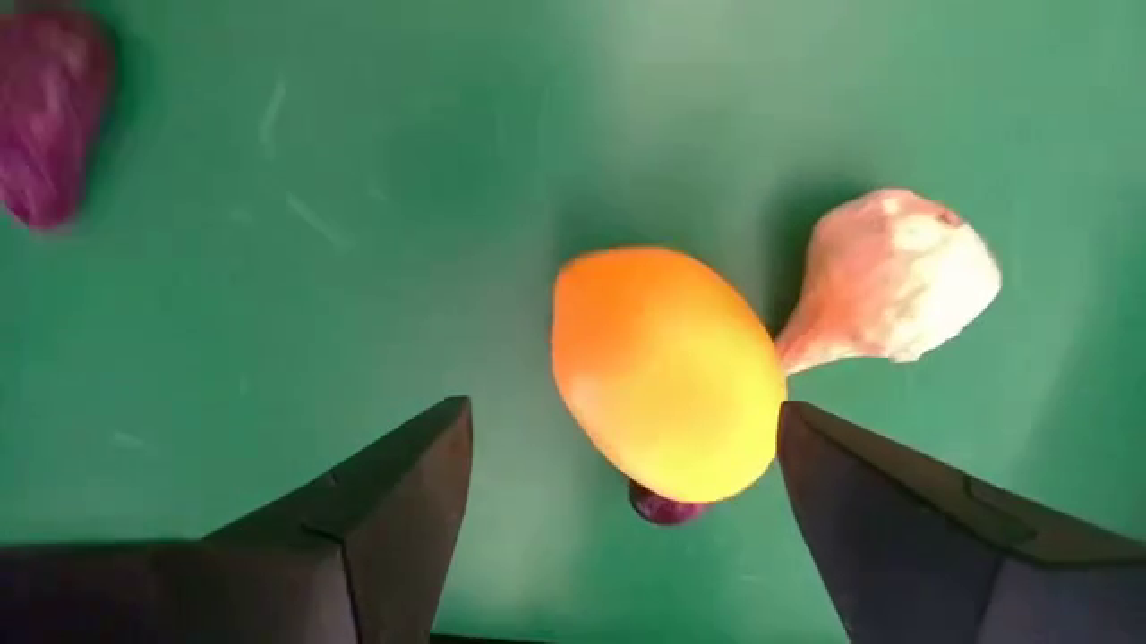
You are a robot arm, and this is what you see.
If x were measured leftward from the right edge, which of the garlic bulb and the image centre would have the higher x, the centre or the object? the centre
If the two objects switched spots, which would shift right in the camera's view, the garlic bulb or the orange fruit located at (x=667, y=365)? the orange fruit
